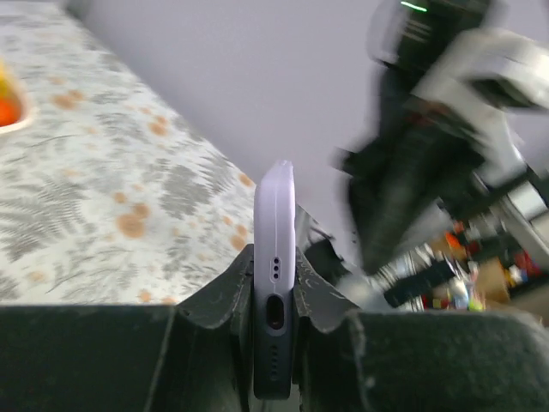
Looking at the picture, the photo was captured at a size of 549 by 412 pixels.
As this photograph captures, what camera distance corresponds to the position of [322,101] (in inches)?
31.28

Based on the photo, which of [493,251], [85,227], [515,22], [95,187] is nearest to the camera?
[85,227]

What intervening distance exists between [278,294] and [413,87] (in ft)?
0.84

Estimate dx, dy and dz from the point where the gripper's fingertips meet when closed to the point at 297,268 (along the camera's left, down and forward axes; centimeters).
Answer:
(-0.9, 0.0, -3.8)

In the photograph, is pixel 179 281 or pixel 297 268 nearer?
pixel 297 268

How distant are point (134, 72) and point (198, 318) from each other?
0.86 m

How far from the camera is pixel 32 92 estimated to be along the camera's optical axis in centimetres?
54.8

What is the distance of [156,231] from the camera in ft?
1.82

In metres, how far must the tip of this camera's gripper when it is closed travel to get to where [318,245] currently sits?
0.48

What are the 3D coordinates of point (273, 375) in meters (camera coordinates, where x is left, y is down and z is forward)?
(0.001, 0.049, 0.099)

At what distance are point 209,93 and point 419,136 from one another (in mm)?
706

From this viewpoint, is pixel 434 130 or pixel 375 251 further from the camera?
pixel 375 251

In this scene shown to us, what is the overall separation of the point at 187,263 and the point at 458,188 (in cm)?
43.3

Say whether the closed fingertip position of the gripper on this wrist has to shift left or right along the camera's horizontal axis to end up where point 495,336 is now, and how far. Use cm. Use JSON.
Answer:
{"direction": "right", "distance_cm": 2.4}

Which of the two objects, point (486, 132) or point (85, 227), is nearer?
point (486, 132)

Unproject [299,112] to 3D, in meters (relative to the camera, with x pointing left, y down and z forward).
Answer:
(-0.059, -0.236, 0.819)

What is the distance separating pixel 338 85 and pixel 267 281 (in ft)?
2.47

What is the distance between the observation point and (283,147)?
34.26 inches

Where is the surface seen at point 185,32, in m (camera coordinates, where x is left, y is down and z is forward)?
(0.211, -0.415, 0.779)

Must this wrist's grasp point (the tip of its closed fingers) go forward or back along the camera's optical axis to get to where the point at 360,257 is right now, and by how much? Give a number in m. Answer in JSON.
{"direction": "forward", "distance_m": 0.106}

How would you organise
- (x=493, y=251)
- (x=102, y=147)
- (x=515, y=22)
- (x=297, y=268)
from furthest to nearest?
(x=493, y=251) → (x=515, y=22) → (x=102, y=147) → (x=297, y=268)

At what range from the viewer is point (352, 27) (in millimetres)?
707

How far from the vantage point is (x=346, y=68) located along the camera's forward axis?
0.75 m

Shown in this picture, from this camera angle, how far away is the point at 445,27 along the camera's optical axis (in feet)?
0.81

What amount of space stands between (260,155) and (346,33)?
0.35 metres

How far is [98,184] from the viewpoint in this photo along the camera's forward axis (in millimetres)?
528

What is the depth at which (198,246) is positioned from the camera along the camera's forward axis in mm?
598
